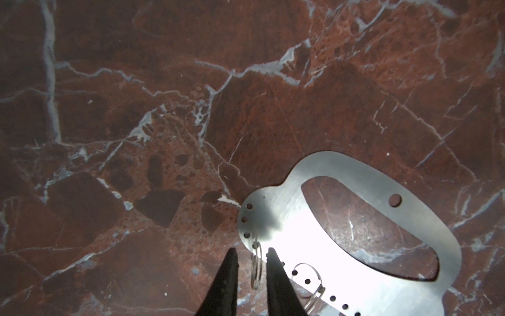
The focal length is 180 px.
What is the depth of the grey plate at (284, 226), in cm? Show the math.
True size ≈ 12.7 cm
Edge pixels: (277, 186), (442, 295)
Size in the image = sqrt((442 - 277)^2 + (295 - 186)^2) = 198 px
Distance = focal length * true size / size in the image = 180 * 12.7 / 198 = 11.5 cm
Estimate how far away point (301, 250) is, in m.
0.11
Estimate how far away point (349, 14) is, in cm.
9.6
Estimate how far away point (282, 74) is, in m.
0.10
